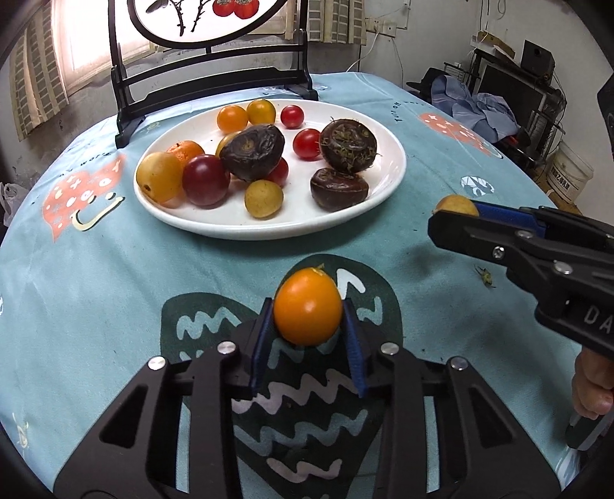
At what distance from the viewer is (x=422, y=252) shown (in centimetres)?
15.9

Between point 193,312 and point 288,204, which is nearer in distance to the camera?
point 193,312

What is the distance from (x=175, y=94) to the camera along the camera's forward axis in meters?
0.307

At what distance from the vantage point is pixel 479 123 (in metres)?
0.673

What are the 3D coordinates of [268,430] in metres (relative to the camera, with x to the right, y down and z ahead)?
(-0.019, 0.091, 0.087)

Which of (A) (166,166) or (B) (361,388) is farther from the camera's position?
(A) (166,166)

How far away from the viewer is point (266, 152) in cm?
14.5

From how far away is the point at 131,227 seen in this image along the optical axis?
0.160 metres

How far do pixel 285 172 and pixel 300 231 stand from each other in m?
0.071

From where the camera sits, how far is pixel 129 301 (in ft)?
0.395

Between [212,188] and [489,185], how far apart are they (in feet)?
0.919

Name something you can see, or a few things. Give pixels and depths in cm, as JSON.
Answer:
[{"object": "smooth orange round fruit", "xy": [308, 312], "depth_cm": 10.1}]

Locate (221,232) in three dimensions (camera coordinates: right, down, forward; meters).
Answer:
(-0.046, -0.006, 0.120)

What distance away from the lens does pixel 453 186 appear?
8.11 inches

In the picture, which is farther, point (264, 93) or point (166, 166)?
point (264, 93)

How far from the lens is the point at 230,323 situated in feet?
0.398

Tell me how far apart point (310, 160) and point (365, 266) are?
123 millimetres
